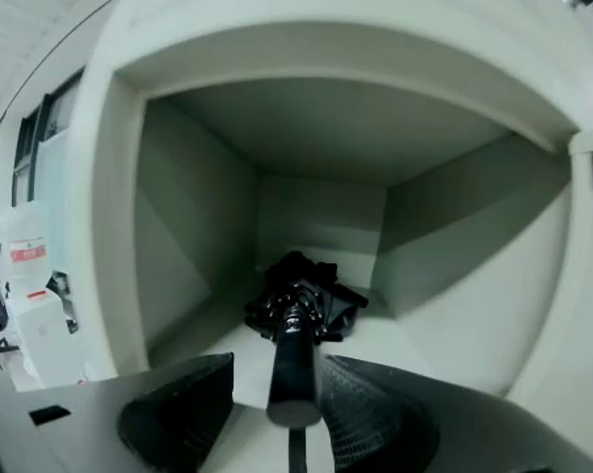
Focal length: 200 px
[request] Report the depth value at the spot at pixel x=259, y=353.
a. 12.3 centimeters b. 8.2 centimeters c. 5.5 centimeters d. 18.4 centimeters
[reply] d
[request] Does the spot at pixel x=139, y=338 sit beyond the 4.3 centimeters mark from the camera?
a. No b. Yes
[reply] b
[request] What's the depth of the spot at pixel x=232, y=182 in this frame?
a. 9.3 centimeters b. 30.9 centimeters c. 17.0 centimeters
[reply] b
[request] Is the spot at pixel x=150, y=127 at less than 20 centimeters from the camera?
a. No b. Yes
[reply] b
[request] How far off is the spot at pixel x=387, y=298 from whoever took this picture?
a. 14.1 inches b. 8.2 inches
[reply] a
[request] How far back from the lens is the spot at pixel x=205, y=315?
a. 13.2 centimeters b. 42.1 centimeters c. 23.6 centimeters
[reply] c
